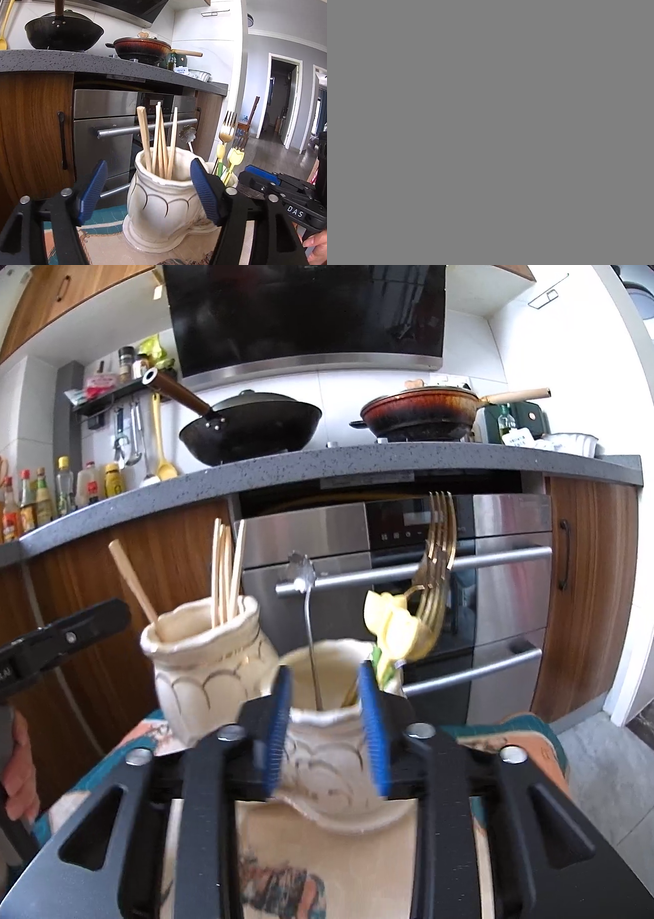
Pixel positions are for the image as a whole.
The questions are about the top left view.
Check whether the distance from the camera to the mat near (104, 246) exceeds 100 millimetres.
=> Yep.
Who is nearer to the camera, the point at (262, 65) or the point at (118, 248)?
=> The point at (118, 248).
Work out how far the point at (266, 52) is from the camera's viewpoint.
=> 2600 millimetres.
Compute the depth of the point at (173, 156) in camera coordinates.
=> 195 millimetres.
How far is the point at (266, 52) away from the mat near (104, 246)?
=> 4024 millimetres.
Distance of the point at (129, 13) from the lens?
=> 779 millimetres.
Give me the depth of the point at (181, 8).
=> 1085 millimetres.
